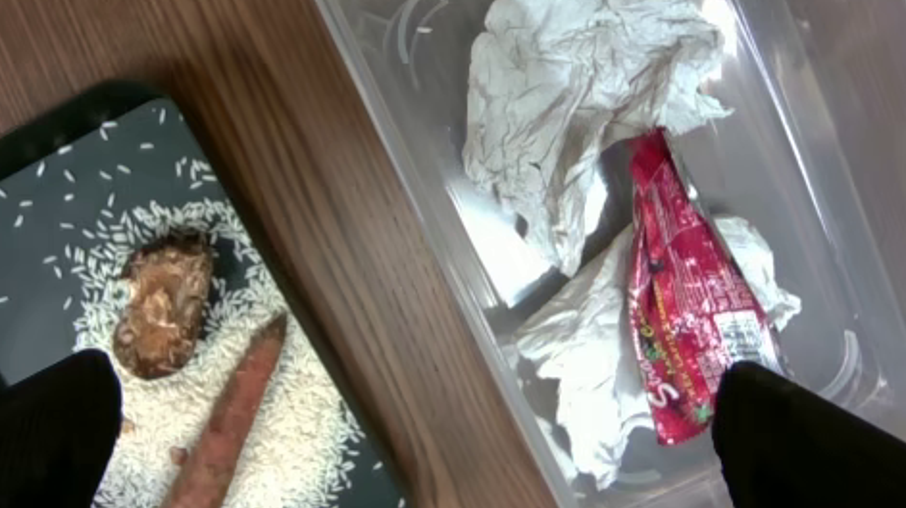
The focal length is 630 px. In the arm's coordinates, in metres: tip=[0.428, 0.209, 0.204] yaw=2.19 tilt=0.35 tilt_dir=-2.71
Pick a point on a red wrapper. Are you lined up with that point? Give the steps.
Red wrapper: pixel (701, 328)
Where the gripper would land: (388, 184)
Offset right in the image ≈ 0.136 m
Offset up in the image ≈ -0.056 m
Image right, in the arm's axes = (cos(yaw), sin(yaw)) = (cos(2.19), sin(2.19)) = (-0.580, 0.814)
Image up, in the arm's axes = (-sin(yaw), cos(yaw)) = (-0.814, -0.580)
Move = offset right · image right + offset up · image up = 0.136 · (-0.580, 0.814) + (-0.056) · (-0.814, -0.580) = (-0.033, 0.143) m
Goal = tip + move = (0.428, 0.209) + (-0.033, 0.143) = (0.395, 0.352) m
Distance to move = √((-0.033)² + 0.143²) = 0.147 m
Lined up (within 0.02 m)? 0.147 ≥ 0.02, so no
